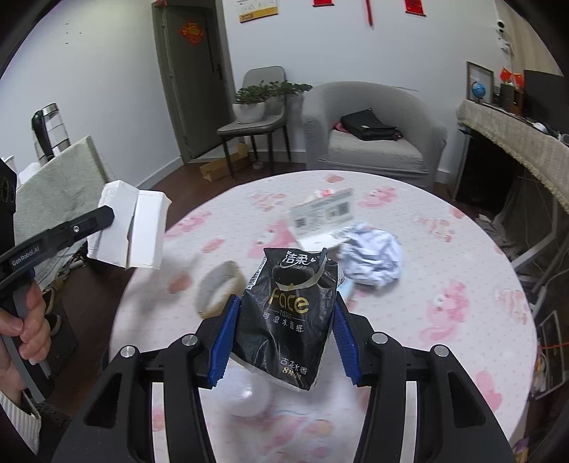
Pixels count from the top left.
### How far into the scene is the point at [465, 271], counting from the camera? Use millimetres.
178

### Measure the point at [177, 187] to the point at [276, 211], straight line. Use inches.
68.7

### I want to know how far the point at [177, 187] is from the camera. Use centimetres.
171.5

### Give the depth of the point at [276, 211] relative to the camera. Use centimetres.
29.6

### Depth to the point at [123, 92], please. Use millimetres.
1210

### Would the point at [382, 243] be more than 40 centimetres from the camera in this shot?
No

